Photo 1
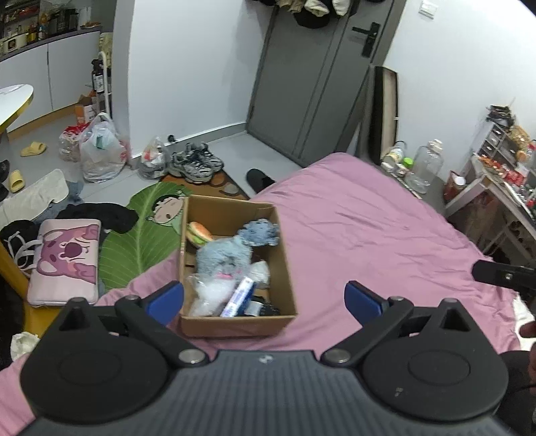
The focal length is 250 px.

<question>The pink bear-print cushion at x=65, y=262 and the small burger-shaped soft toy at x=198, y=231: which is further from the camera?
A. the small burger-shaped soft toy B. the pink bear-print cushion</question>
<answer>B</answer>
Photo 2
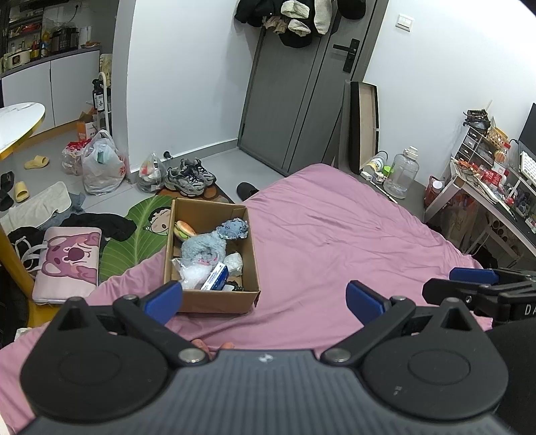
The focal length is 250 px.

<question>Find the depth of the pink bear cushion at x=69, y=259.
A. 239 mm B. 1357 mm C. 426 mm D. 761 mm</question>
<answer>D</answer>
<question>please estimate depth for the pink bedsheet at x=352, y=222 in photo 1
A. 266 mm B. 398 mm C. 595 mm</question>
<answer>C</answer>
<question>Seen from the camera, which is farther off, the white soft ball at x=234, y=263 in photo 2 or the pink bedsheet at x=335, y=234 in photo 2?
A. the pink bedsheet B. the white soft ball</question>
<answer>A</answer>
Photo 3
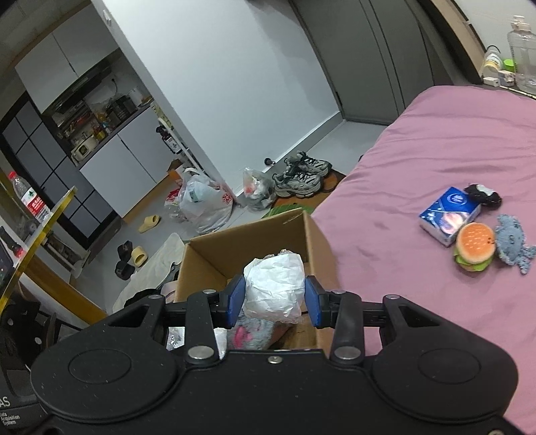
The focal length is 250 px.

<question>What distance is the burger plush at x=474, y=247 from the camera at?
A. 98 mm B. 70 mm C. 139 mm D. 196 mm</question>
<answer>D</answer>
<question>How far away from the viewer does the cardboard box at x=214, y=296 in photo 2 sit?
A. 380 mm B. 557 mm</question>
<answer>A</answer>
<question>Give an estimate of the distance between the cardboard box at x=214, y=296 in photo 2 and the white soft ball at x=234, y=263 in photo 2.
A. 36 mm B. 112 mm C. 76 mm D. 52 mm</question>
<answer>B</answer>
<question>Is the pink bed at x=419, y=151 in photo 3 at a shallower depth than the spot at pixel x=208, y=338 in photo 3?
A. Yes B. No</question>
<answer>B</answer>
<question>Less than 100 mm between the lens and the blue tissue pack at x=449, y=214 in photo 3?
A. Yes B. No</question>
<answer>B</answer>
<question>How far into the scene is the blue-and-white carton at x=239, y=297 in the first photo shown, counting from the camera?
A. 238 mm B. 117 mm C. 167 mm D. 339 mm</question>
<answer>D</answer>
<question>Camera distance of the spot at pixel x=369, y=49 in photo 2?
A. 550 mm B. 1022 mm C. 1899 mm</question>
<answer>B</answer>
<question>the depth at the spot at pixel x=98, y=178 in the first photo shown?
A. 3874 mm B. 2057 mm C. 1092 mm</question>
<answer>C</answer>
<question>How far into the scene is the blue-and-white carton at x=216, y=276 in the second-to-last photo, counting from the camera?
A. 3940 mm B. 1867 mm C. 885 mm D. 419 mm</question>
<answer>D</answer>
